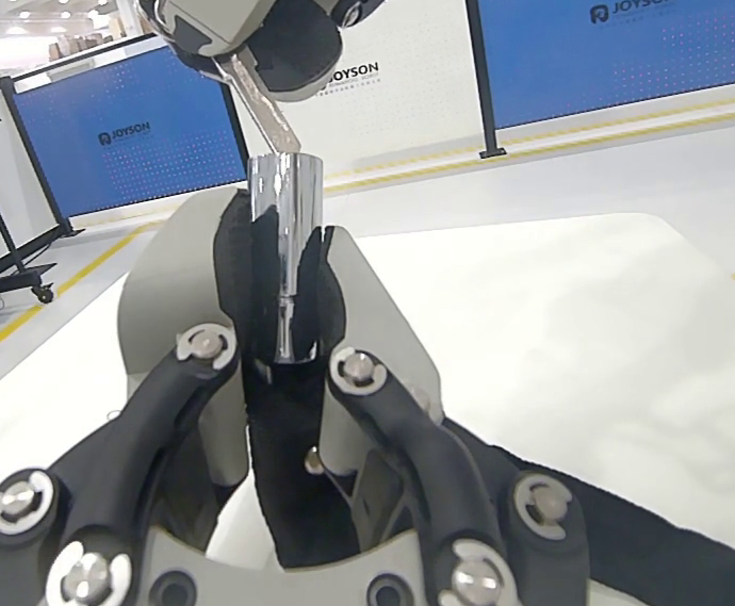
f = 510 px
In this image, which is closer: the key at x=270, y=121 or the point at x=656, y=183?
the key at x=270, y=121
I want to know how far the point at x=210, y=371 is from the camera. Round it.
about 9 centimeters
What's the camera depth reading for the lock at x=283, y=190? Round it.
about 12 centimeters
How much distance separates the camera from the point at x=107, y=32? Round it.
about 482 centimeters
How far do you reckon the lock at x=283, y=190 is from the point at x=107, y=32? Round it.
about 616 centimeters
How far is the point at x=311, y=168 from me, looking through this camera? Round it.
about 12 centimeters
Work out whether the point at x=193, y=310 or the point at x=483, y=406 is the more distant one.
the point at x=483, y=406
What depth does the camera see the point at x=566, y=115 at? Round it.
about 293 centimeters
